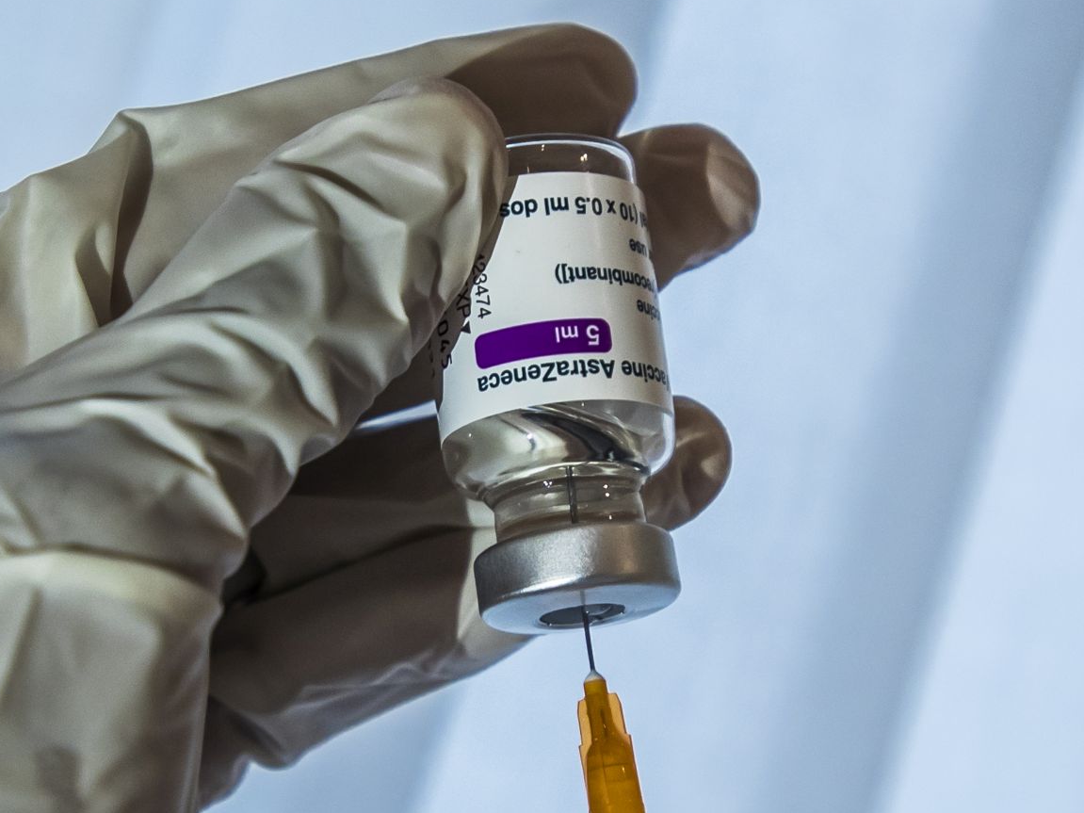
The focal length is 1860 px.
object length the vaccine vial located at column 562, row 393: 2 in.
the vaccine vial located at column 562, row 393 measured width: 1 in.
